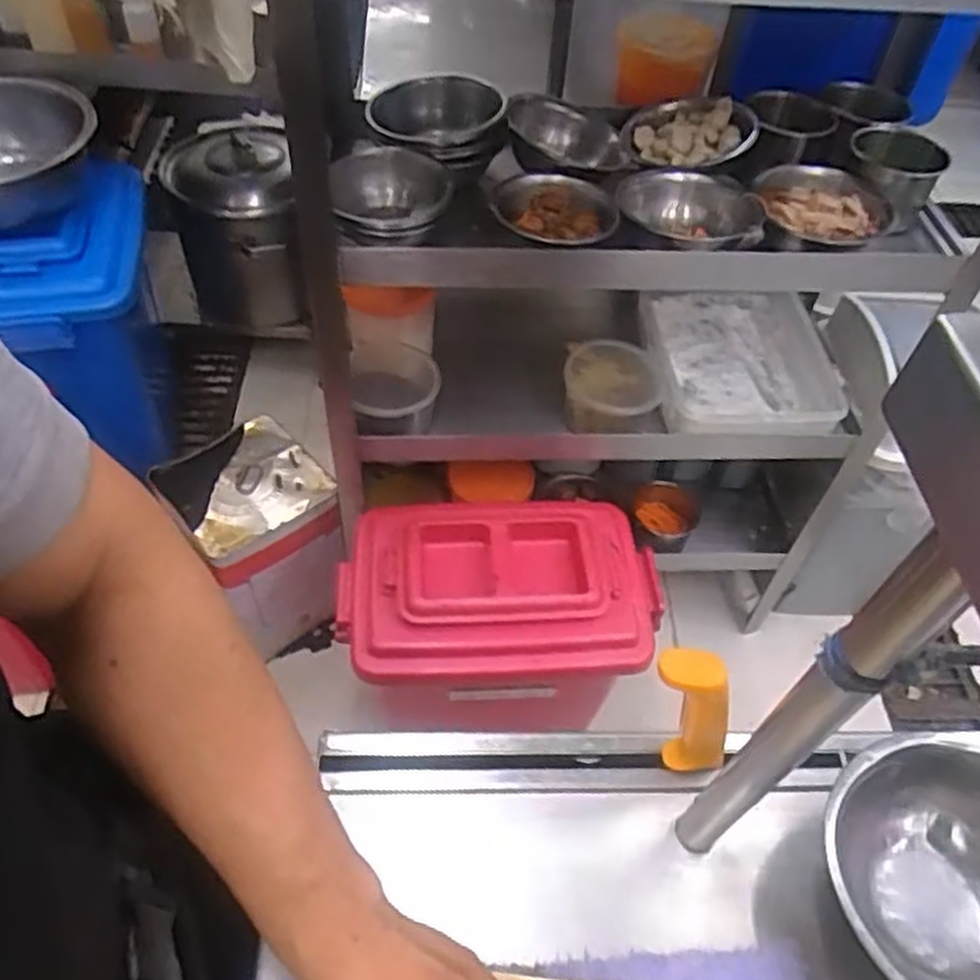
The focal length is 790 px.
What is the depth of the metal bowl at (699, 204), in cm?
95.8
